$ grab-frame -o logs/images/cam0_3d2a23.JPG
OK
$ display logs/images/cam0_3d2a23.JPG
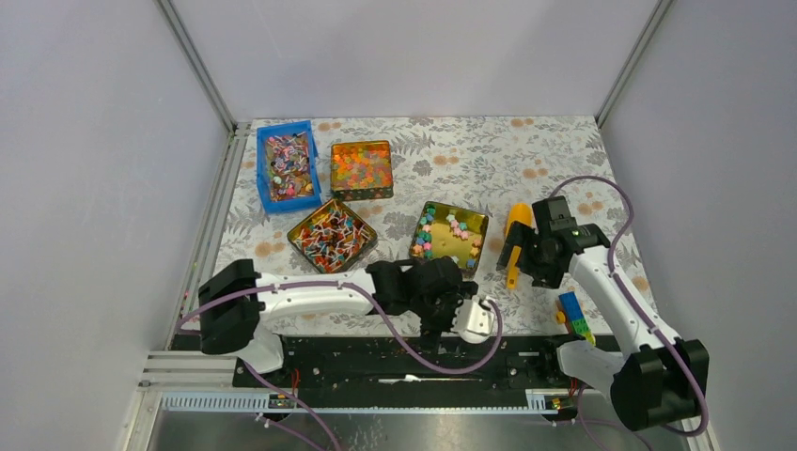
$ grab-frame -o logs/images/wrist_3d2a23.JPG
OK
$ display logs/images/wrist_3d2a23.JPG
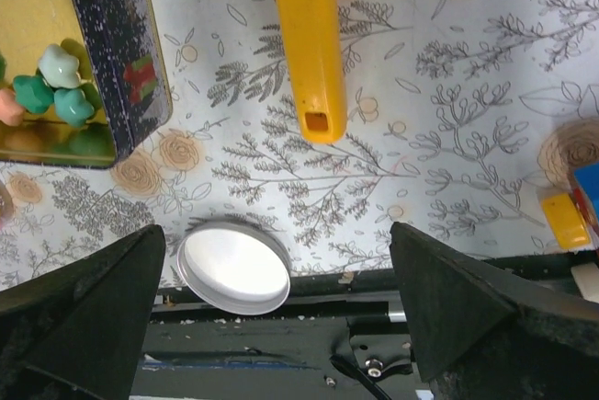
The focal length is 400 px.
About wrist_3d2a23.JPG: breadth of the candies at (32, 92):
22 mm
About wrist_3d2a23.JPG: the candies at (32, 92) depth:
228 mm
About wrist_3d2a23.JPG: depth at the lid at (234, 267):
295 mm
